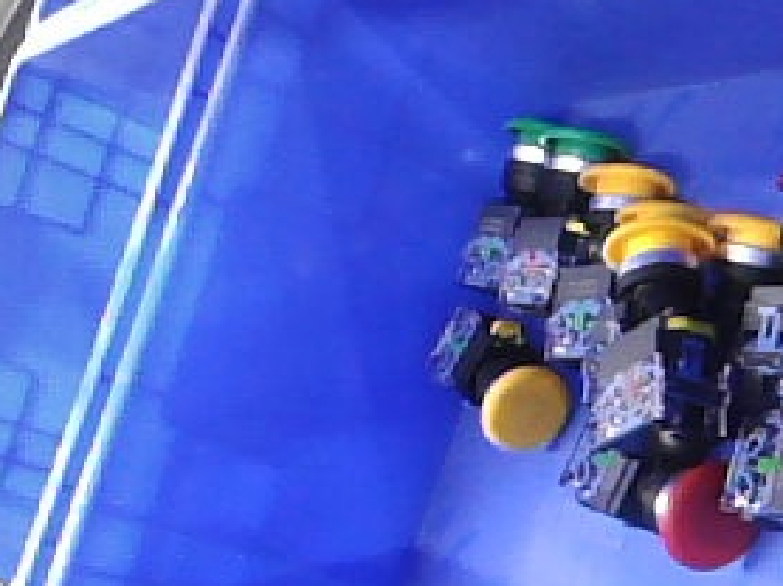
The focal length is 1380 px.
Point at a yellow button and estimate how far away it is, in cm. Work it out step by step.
Pixel: (528, 398)
Opposite edges: (483, 408), (570, 408)
Apparent span = 570 − 483 = 87 px
Physical span ≈ 3.6 cm
Distance from the camera = focal length × physical span / apparent span = 1380 × 3.6 / 87 = 57.1 cm
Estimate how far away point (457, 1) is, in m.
0.56
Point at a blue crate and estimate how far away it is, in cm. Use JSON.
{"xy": [102, 102], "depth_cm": 95.9}
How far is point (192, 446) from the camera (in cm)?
58.2
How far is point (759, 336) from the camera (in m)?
0.45
